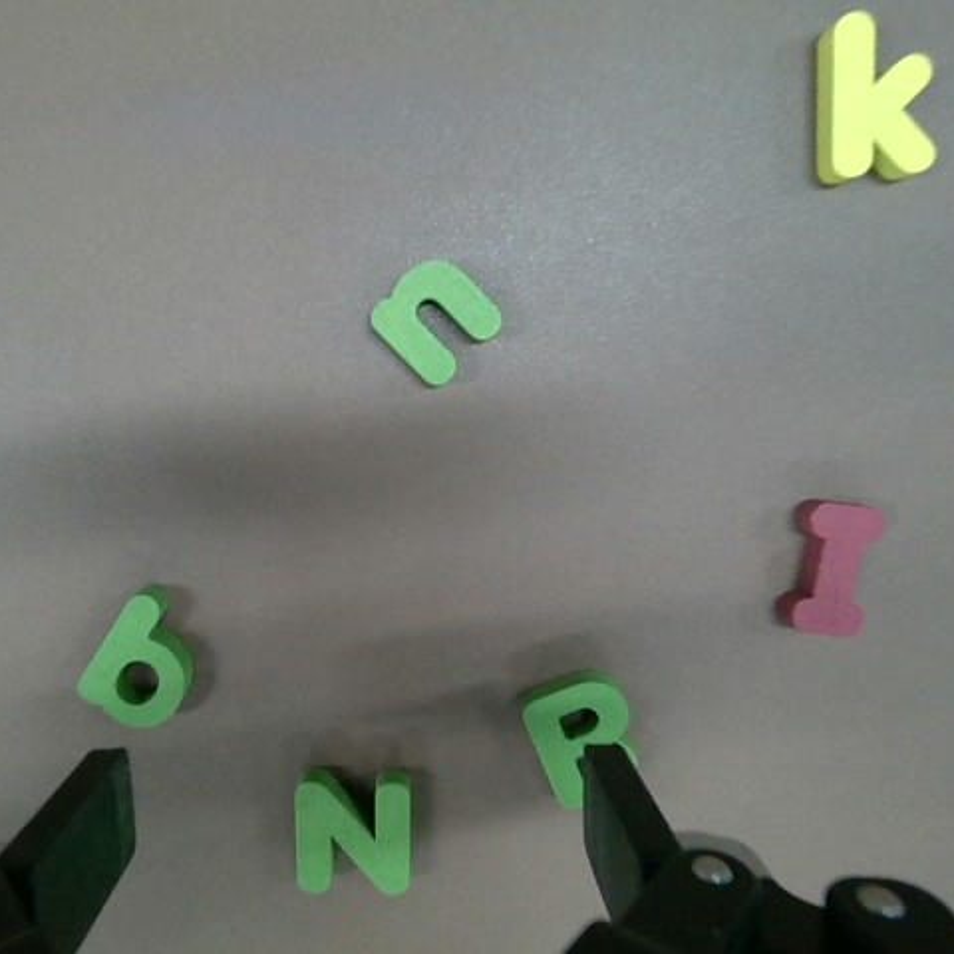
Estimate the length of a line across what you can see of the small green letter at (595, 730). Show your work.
True span: about 2.4 cm
Opposite edges: (539, 754), (629, 716)
Span in the image = sqrt((629 - 539)^2 + (754 - 716)^2) = 98 px
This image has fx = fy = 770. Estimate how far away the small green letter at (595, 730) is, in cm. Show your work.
Depth = focal length * true span / span in the image = 770 * 2.4 / 98 = 18.9 cm
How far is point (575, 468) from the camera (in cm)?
18.5
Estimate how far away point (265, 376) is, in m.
0.183
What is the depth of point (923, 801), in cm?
19.7
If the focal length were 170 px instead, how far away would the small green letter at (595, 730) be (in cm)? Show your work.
Depth = focal length * true span / span in the image = 170 * 2.4 / 98 = 4.2 cm
